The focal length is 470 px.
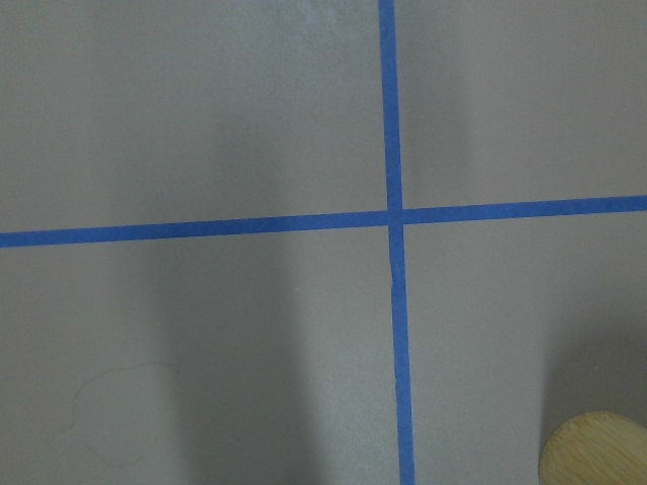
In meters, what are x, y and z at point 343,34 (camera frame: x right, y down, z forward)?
(0.012, -0.131, 0.297)

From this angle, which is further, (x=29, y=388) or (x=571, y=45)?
(x=29, y=388)

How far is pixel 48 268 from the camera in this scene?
0.32 metres

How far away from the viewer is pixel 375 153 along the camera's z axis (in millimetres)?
301

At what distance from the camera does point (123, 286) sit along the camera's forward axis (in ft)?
1.03

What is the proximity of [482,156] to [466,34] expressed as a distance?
0.08 meters

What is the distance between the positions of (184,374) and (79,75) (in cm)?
21.0

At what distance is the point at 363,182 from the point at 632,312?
193 millimetres

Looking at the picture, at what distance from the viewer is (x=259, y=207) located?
12.07 inches

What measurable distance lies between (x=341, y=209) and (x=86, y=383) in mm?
211

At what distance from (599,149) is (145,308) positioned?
313 millimetres

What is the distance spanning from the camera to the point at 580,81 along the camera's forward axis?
293mm

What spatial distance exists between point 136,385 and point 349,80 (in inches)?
9.76

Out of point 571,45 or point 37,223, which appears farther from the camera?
point 37,223

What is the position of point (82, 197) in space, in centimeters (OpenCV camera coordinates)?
(-16.1, -2.9, 31.1)

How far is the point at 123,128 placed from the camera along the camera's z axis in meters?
0.31

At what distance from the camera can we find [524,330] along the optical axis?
30.5cm

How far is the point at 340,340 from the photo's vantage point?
1.018 feet

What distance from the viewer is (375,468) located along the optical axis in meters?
0.31

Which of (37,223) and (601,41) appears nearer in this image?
(601,41)

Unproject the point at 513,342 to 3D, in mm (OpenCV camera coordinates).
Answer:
(123, 66, 305)
